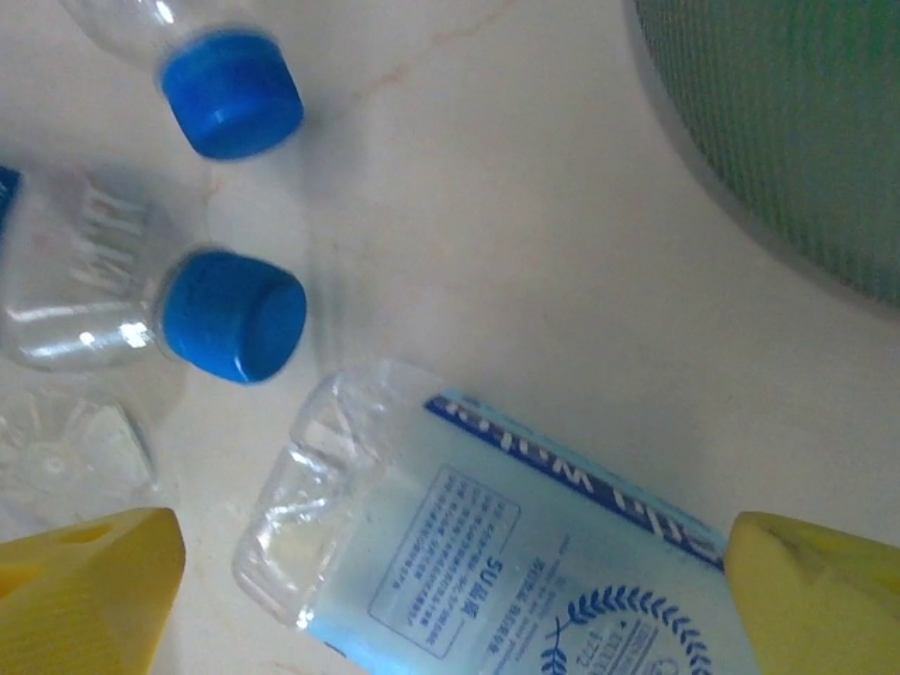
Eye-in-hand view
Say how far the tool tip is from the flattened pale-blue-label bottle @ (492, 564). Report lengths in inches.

0.5 inches

